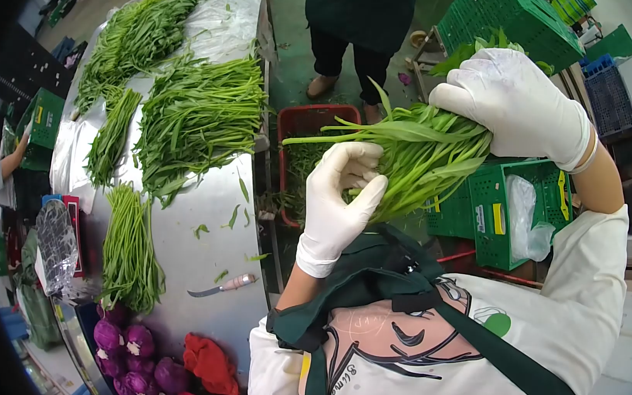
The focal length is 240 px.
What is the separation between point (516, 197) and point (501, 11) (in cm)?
75.4

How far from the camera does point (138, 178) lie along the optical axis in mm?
574

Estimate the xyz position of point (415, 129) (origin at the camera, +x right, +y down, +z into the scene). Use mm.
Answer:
(75, -52, 163)

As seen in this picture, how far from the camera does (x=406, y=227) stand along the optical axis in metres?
1.368

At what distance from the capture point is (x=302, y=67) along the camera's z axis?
143.0 cm

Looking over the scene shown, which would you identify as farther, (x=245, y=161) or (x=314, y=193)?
(x=245, y=161)

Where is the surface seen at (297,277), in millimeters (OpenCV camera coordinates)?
(-24, 99, 282)

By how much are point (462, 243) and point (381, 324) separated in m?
1.321

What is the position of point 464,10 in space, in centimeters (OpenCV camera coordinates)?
(71.4, -93.3, 72.1)

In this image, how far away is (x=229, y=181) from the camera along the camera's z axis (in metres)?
0.574

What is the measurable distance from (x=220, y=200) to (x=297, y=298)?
1.235 feet

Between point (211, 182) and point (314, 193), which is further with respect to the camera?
point (211, 182)

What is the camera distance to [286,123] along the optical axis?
115.1 centimetres

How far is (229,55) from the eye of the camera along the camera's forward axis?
60.2cm

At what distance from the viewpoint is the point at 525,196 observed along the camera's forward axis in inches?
26.31

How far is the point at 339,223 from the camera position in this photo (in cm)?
21.8

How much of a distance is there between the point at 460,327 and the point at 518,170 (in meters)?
1.144

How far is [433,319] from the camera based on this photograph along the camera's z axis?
7.98 inches

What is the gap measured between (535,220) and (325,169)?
133.6 cm

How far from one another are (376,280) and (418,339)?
3.86 inches
